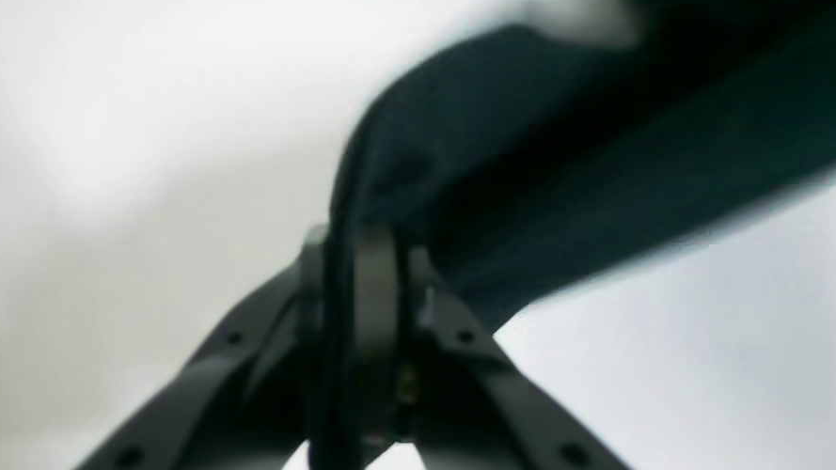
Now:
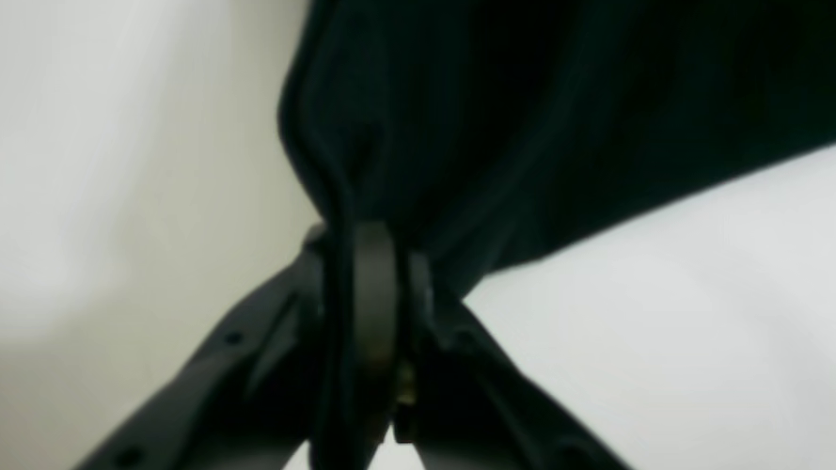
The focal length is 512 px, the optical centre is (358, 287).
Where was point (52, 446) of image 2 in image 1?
out of view
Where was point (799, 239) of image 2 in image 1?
out of view
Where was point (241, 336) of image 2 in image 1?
on the gripper
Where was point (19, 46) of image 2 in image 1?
out of view
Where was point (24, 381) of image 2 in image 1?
out of view
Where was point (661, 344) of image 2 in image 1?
out of view
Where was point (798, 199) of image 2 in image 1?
out of view
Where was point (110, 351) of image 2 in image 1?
out of view
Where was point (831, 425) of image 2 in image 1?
out of view
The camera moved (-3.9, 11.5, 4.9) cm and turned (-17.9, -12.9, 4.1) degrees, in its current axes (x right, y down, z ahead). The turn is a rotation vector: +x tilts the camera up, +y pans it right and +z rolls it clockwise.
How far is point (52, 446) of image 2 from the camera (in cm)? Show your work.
Match in image 1: out of view, so can't triangulate
Depth by eye ≈ 25.8 cm
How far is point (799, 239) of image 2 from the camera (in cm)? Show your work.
Match in image 1: out of view, so can't triangulate
Depth by eye ≈ 15.0 cm
